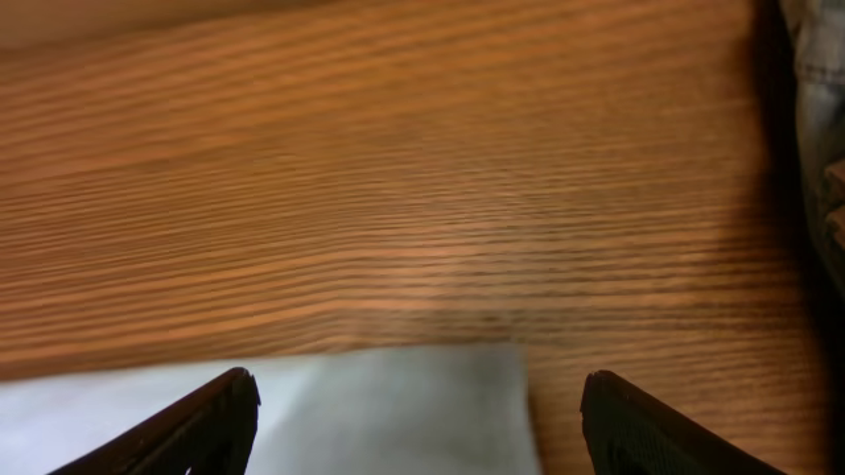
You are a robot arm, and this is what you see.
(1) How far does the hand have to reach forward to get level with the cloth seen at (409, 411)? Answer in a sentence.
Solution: Projected onto the approach axis, the distance from the fingertips to the cloth seen at (409, 411) comes to 4.3 centimeters.
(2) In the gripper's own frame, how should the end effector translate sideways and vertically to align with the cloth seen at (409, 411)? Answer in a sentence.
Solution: It's 0.3 centimeters to the left and 5.2 centimeters down in the gripper's frame.
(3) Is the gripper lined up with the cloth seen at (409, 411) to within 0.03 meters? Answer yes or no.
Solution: no
